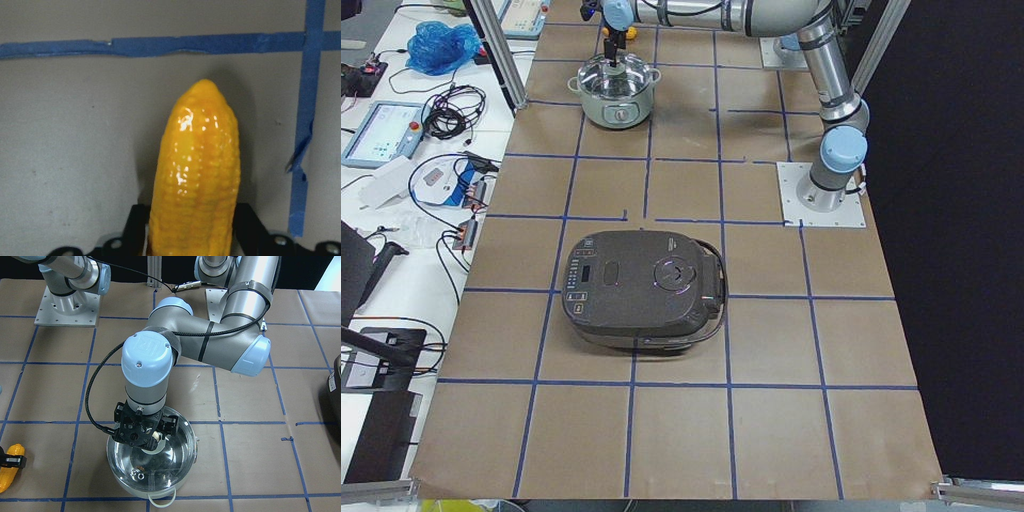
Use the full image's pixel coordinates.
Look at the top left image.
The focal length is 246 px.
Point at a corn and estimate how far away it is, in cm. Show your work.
Location: (195, 176)
Edges: (157, 164), (240, 175)
Apparent size = √((240 - 157)² + (175 - 164)²) = 84 px
True size ≈ 3.9 cm
Distance = focal length × true size / apparent size = 246 × 3.9 / 84 = 11.4 cm
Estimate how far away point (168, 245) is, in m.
0.114
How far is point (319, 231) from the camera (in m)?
0.157
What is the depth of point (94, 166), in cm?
14.2
